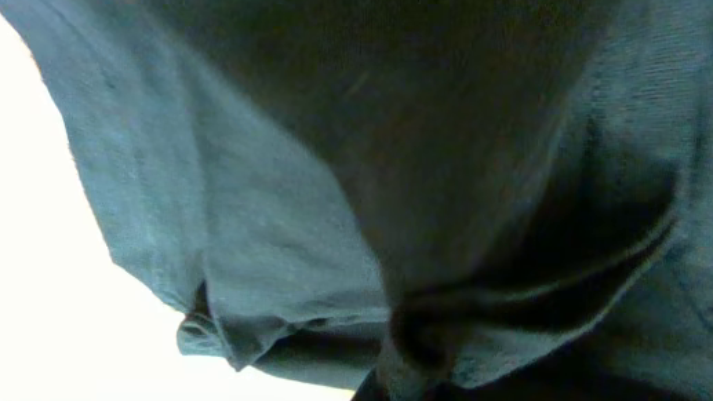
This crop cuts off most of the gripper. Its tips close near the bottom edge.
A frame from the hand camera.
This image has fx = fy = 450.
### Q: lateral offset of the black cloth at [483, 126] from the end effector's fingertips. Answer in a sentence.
I need to move sideways to line up with the black cloth at [483, 126], and the move is 2.2 centimeters right.

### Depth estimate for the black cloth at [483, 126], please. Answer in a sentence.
From the viewpoint of this photo, the black cloth at [483, 126] is 12.4 centimeters away.

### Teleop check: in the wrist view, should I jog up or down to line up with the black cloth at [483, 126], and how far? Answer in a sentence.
Looking through the wrist camera, the vertical separation between the gripper's forward line and the black cloth at [483, 126] is 4.4 centimeters up.

